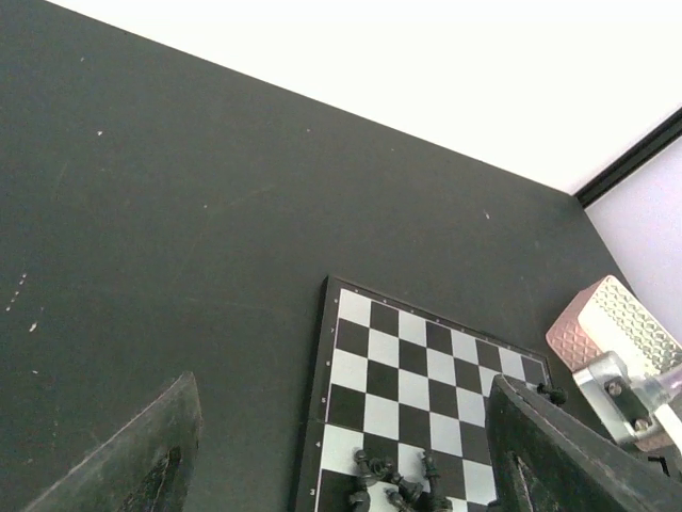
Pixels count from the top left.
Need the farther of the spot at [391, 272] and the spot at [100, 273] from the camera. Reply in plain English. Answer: Looking at the spot at [391, 272] and the spot at [100, 273], the one further back is the spot at [391, 272].
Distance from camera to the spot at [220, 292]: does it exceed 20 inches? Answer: Nope.
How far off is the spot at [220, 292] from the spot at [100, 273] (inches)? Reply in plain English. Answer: The straight-line distance between the spot at [100, 273] and the spot at [220, 292] is 3.6 inches.
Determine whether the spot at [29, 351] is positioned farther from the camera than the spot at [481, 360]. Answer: Nope.
